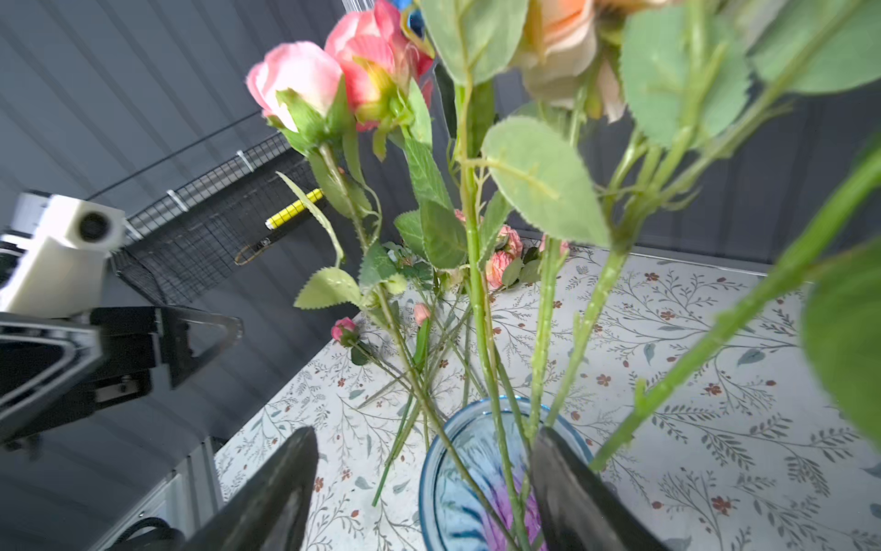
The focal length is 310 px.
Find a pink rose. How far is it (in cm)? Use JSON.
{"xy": [298, 67], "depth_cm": 17.8}
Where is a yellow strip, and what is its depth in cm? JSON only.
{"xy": [289, 211], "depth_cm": 49.6}
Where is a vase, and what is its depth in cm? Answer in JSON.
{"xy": [457, 525], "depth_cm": 18.2}
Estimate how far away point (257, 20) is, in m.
0.551
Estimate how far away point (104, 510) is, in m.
0.544
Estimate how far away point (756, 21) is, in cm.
7.2
